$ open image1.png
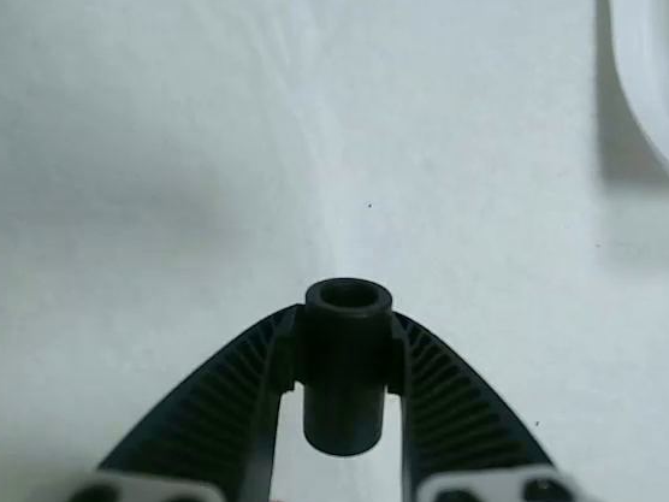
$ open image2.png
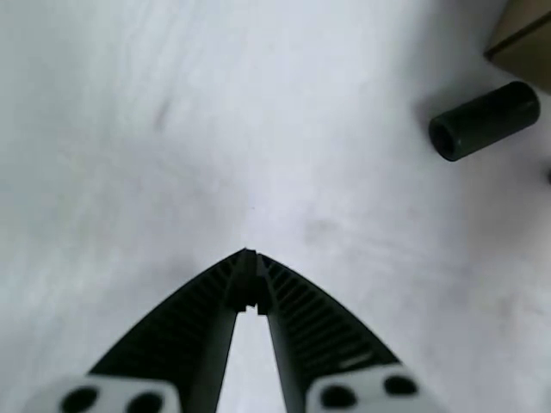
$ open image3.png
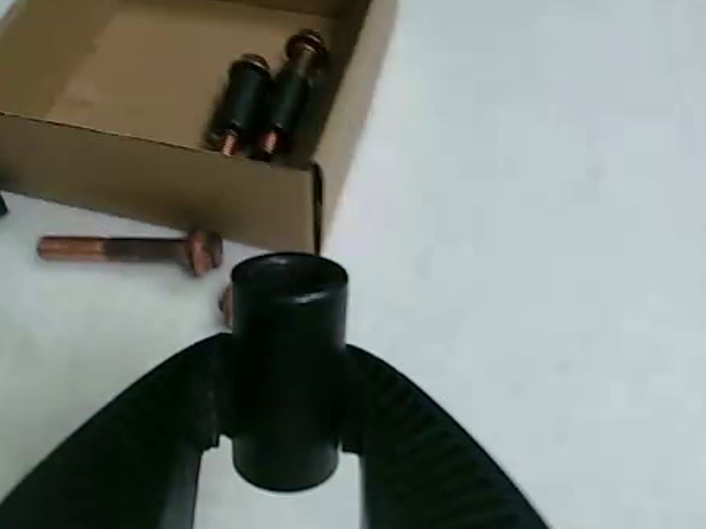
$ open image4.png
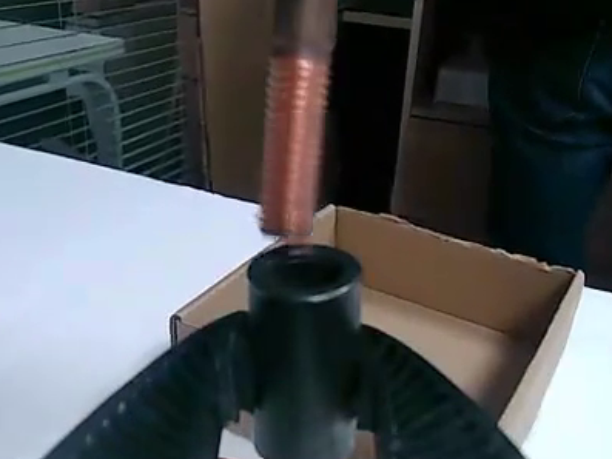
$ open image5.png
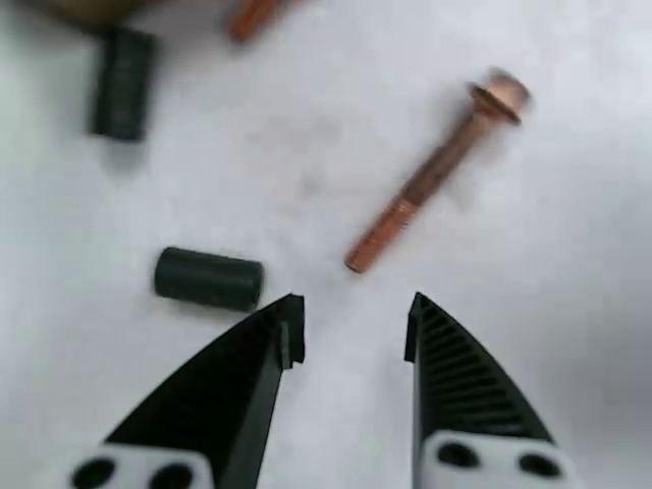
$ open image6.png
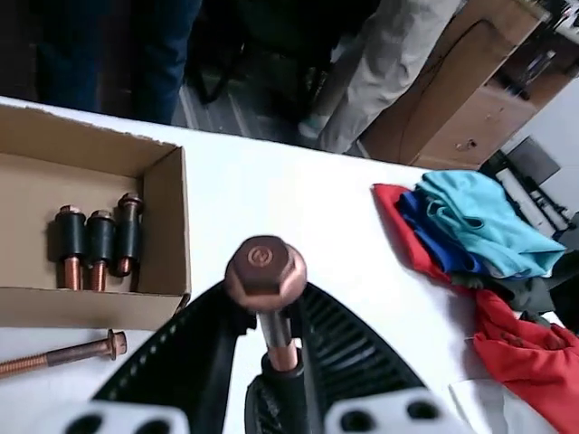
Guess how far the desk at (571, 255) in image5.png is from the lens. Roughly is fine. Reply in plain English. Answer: Somewhere near 0.15 meters.
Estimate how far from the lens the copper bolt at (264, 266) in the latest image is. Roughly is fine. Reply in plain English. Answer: 0.11 meters.
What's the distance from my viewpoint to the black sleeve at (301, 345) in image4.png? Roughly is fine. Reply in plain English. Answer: About 0.12 meters from the camera.
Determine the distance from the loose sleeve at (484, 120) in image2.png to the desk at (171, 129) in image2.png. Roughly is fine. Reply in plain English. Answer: 0.11 meters
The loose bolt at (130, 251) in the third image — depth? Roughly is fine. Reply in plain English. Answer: Approximately 0.28 meters.
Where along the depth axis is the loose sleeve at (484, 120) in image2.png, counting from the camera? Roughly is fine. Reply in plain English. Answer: It's about 0.14 meters away.
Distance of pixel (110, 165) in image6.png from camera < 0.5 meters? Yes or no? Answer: Yes.
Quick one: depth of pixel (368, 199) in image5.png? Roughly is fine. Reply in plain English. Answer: About 0.16 meters from the camera.
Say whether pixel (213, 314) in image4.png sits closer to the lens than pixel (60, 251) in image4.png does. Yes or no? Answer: Yes.
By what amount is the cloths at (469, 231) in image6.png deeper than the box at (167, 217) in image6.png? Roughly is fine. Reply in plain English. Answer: Roughly 0.16 meters farther from the camera.
